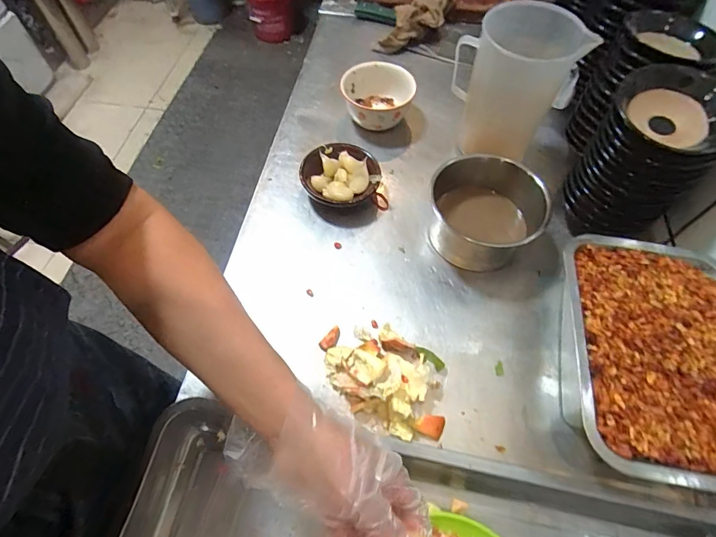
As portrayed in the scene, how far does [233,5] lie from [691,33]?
7.174ft

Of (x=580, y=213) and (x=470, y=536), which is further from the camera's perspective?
(x=580, y=213)

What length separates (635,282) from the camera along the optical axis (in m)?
0.436

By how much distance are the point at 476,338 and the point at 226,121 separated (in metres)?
1.813

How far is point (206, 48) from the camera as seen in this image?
2159mm

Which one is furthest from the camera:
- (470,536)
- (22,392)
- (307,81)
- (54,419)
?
(307,81)

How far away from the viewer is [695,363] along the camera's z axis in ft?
1.284

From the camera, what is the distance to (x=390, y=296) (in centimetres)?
54.3

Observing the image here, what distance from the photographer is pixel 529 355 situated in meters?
0.502

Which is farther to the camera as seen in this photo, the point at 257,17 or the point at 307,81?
the point at 257,17

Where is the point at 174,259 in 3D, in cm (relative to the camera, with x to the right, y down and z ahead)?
(-14.2, -0.7, 30.8)

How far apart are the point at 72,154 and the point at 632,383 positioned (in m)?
0.505

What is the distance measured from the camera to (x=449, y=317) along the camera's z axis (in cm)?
53.0

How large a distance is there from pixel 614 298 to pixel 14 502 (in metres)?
0.528

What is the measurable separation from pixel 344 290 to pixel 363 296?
2.7 cm

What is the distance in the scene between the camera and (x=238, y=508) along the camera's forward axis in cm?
40.4

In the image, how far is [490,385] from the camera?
0.477m

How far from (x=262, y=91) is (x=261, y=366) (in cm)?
200.2

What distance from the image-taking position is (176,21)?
219.6 centimetres

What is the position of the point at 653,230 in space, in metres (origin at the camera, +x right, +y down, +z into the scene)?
(0.396, -0.051, 0.533)

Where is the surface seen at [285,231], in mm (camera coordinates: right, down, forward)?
(-108, -55, 595)

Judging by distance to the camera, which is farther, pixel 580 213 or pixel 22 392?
pixel 580 213

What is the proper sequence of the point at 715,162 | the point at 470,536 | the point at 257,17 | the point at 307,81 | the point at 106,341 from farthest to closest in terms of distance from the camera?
the point at 257,17, the point at 307,81, the point at 106,341, the point at 715,162, the point at 470,536
